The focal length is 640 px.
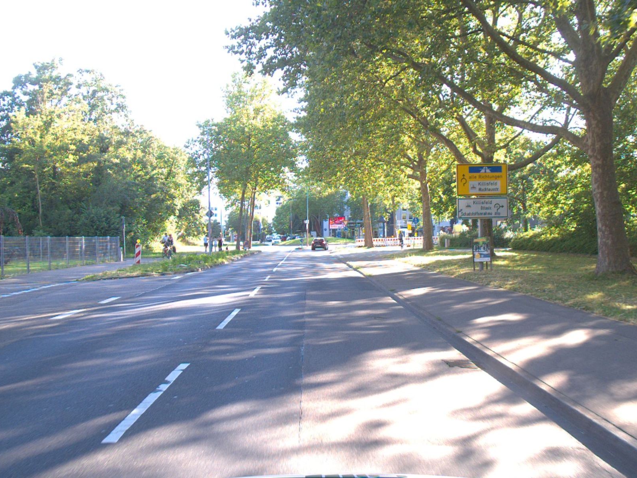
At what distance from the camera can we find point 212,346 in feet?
28.8

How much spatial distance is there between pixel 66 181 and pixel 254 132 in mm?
17450

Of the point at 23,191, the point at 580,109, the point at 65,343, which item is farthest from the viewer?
the point at 23,191

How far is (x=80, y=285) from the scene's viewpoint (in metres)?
21.4

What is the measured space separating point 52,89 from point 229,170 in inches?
649

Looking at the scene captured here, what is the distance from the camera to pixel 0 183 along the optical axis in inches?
2189

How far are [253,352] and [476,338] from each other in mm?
3290

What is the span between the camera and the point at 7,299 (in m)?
17.2

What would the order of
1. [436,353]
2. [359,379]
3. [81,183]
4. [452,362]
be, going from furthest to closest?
[81,183]
[436,353]
[452,362]
[359,379]

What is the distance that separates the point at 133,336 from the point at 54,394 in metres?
3.82

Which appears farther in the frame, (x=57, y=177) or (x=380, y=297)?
(x=57, y=177)

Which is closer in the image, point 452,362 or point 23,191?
point 452,362

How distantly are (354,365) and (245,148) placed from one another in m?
63.7

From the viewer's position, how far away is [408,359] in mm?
8197

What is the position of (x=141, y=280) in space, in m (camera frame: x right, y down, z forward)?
(-6.69, 1.49, 24.31)

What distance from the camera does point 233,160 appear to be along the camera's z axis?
62.0 metres

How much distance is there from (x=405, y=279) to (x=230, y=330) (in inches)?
523

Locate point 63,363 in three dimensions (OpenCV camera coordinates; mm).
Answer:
(-3069, 1431, 7781)

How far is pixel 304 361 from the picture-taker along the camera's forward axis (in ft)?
25.6

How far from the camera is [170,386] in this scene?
21.0 ft

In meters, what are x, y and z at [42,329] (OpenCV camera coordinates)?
(-4.85, 1.52, 11.36)

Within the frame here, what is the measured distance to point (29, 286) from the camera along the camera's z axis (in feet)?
70.0

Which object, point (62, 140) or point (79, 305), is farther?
point (62, 140)
